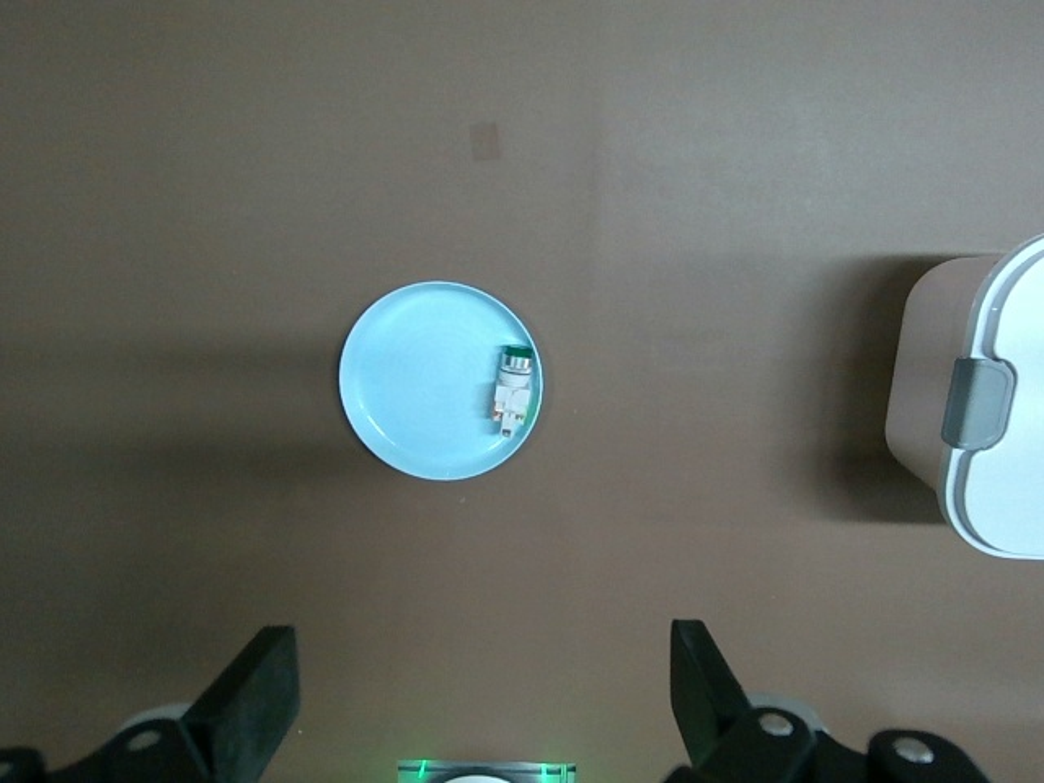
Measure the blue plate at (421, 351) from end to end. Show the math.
Physical span ≈ 18.6 cm
Endpoints: (340, 380), (542, 380)
Span in the image = 542 − 340 = 202 px
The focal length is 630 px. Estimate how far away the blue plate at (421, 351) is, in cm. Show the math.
Distance = focal length × physical span / span in the image = 630 × 18.6 / 202 = 58.0 cm
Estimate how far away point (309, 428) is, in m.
0.604
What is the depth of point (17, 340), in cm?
58.5
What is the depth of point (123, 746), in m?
0.101
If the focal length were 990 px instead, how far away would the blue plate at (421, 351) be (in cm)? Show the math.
Distance = focal length × physical span / span in the image = 990 × 18.6 / 202 = 91.2 cm
